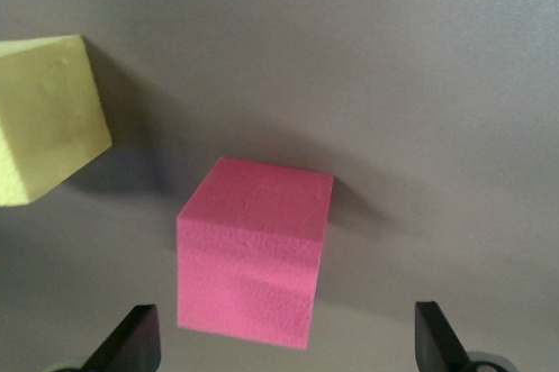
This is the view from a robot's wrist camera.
Q1. If motion from the pink cube seen at (252, 224)'s position to the yellow cube seen at (29, 125)'s position continued one more equal step, would it end up to the right or left of the yellow cube seen at (29, 125)?
A1. left

Q2. To pan the camera from the pink cube seen at (252, 224) toward the yellow cube seen at (29, 125), which way should it not turn, right or left?
A2. right

Q3. To crop the yellow cube seen at (29, 125) out of the photo while keeping the pink cube seen at (252, 224), which edge should you trim from: bottom or top?
A3. top

